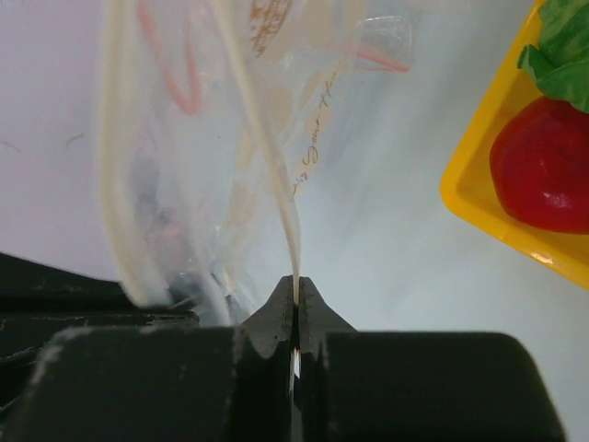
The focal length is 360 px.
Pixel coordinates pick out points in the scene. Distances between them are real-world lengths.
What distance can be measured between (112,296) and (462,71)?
27.4cm

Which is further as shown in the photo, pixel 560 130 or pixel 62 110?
pixel 62 110

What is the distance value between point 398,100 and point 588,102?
18.1 cm

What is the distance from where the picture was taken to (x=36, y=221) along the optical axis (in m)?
0.620

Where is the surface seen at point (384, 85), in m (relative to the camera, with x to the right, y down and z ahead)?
(0.078, -0.128, 0.309)

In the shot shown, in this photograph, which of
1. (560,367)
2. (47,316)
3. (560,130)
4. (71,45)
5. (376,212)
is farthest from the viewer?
(71,45)

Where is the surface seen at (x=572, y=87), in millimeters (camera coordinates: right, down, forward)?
(106, -55, 134)

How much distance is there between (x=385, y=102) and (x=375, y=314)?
0.200m

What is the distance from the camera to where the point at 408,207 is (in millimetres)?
312

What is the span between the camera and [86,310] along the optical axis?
0.462ft

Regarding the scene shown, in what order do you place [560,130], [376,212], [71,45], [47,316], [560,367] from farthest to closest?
[71,45] > [376,212] > [560,367] > [560,130] > [47,316]

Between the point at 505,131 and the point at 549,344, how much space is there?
0.521ft

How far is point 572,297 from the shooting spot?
23.8 centimetres

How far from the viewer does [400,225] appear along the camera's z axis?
320mm

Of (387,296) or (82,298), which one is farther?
(387,296)

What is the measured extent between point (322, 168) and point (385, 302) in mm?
148

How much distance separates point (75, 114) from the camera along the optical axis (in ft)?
1.840

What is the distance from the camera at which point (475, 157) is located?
214 millimetres

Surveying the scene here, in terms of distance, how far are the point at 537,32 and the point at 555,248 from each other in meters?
0.115

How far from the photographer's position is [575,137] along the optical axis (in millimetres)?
168

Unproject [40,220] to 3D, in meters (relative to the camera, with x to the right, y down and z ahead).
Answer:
(-0.443, -0.020, 0.625)

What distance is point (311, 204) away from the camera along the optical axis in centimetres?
39.2

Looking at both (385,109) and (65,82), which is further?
(65,82)
